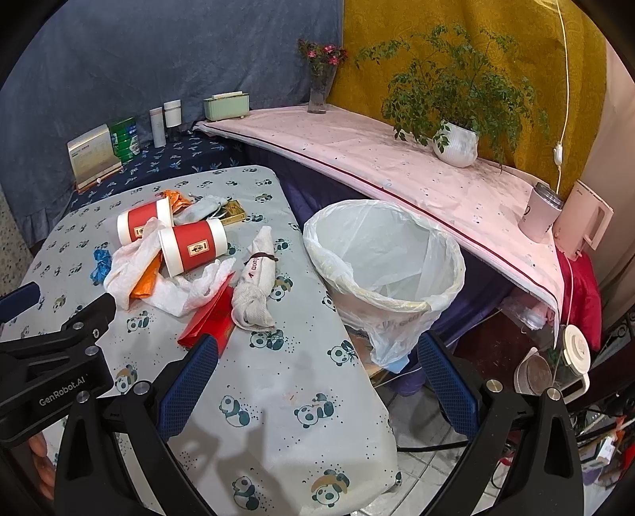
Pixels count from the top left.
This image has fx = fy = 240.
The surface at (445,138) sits 61 cm from the camera.
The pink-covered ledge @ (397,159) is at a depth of 61 cm.
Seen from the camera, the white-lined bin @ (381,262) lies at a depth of 51 cm.
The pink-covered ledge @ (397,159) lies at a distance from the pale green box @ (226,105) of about 75 cm.
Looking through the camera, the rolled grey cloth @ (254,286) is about 26 cm away.
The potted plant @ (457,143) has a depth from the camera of 60 cm.
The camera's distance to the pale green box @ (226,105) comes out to 82 cm.
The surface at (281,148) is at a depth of 60 cm.
